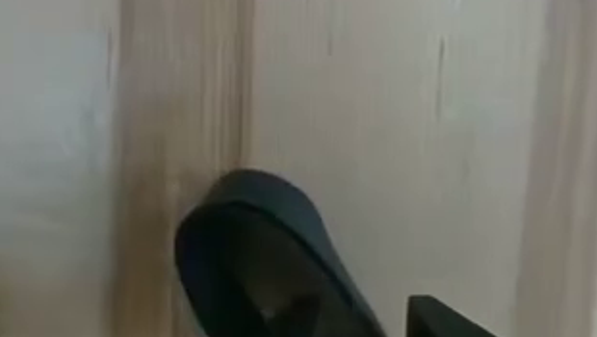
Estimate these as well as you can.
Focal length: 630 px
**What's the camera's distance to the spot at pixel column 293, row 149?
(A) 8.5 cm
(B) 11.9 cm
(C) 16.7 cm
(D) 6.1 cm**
(B)

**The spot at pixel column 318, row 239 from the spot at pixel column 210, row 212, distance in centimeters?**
1.9 cm

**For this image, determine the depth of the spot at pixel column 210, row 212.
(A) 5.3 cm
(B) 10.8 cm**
(B)

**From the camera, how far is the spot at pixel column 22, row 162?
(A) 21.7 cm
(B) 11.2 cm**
(B)

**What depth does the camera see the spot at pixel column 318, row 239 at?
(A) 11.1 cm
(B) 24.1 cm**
(A)

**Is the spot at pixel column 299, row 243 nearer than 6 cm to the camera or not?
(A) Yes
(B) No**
(B)

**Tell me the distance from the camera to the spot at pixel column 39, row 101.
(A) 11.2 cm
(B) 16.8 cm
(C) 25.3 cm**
(A)

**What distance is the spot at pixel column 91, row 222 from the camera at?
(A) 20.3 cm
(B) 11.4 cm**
(B)

